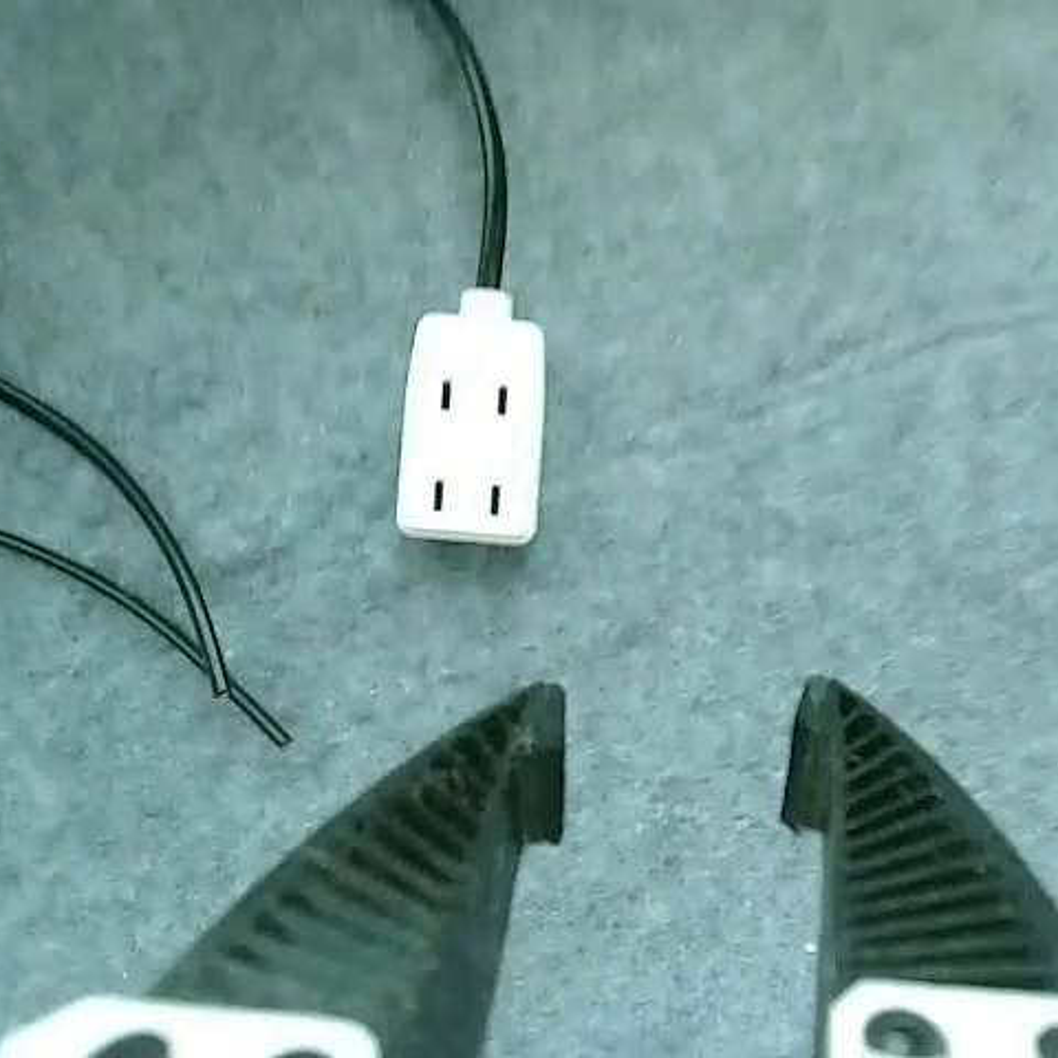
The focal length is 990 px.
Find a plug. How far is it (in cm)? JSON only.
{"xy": [472, 413], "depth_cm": 21.6}
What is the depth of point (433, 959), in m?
0.08
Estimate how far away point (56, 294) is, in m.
0.24
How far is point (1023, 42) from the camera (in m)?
0.24
